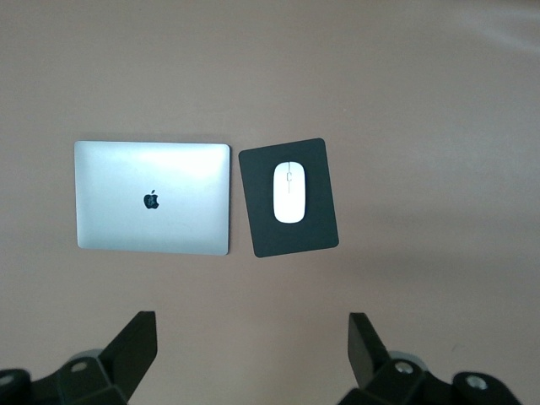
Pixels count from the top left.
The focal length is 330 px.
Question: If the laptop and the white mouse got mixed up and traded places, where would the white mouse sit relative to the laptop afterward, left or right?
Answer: Left

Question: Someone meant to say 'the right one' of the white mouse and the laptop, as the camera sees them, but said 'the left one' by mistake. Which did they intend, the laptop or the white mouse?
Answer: The white mouse

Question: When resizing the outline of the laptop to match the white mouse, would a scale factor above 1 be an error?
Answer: Yes

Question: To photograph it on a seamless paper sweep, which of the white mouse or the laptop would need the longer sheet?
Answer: The laptop

